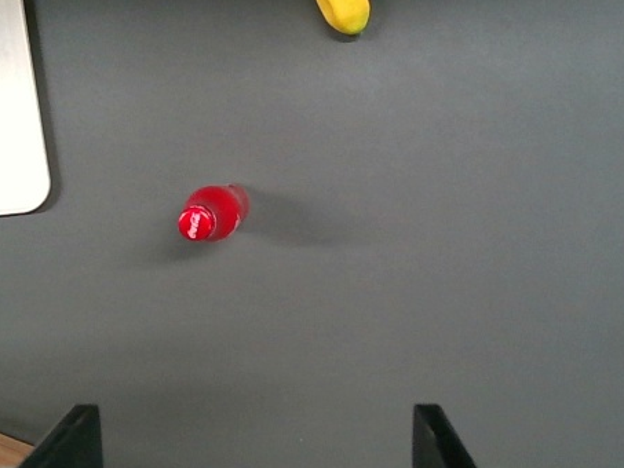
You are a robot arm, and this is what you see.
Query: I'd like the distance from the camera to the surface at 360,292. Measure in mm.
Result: 616 mm or so.
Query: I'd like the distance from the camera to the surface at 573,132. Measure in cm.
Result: Looks like 60.6 cm.
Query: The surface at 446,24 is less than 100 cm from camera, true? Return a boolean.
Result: true
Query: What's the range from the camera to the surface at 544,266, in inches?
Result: The camera is 24.5 in from the surface at 544,266.
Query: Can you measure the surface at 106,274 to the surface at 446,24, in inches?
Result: Roughly 18.6 in.
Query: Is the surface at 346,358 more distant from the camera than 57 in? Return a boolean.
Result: false
